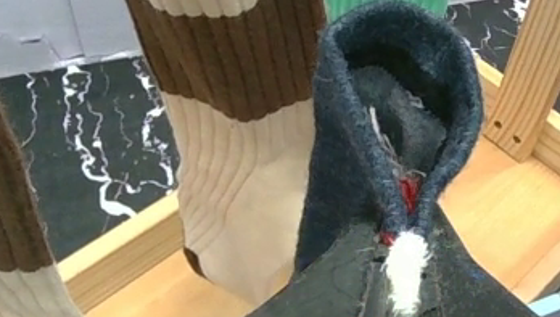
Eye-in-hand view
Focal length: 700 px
- depth of the spot at pixel (559, 229)
[cm] Roughly is fine. Answer in JSON.
- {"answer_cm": 55}
- depth of the spot at pixel (425, 36)
[cm] Roughly is fine. Answer in JSON.
- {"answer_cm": 13}
- depth of the spot at pixel (539, 113)
[cm] Roughly is fine. Answer in JSON.
- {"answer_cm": 55}
- depth of the spot at pixel (557, 284)
[cm] Roughly is fine. Answer in JSON.
- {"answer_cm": 50}
- depth of the spot at pixel (501, 253)
[cm] Roughly is fine. Answer in JSON.
- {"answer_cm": 54}
